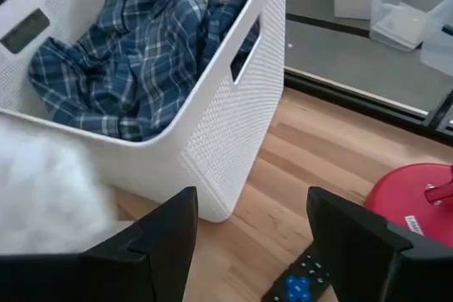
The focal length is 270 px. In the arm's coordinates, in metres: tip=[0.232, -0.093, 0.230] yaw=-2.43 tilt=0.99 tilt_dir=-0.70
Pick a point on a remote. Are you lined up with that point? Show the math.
Remote: at (298, 284)
Where the gripper would land if lowered vertically: (292, 285)
Gap right in the image ≈ 0.006 m
Gap up in the image ≈ 0.000 m
Image right, in the arm's axes = (cos(yaw), sin(yaw)) = (cos(-2.43), sin(-2.43)) = (-0.757, -0.653)
Image up, in the arm's axes = (-sin(yaw), cos(yaw)) = (0.653, -0.757)
Move = gap right × image right + gap up × image up = 0.006 × (-0.757, -0.653) + 0.000 × (0.653, -0.757) = (-0.005, -0.004) m
Goal = tip + move = (0.232, -0.093) + (-0.005, -0.004) = (0.227, -0.097) m
Distance to move = √((-0.005)² + (-0.004)²) = 0.006 m
Lined up (within 0.02 m)? 0.006 < 0.02, so yes
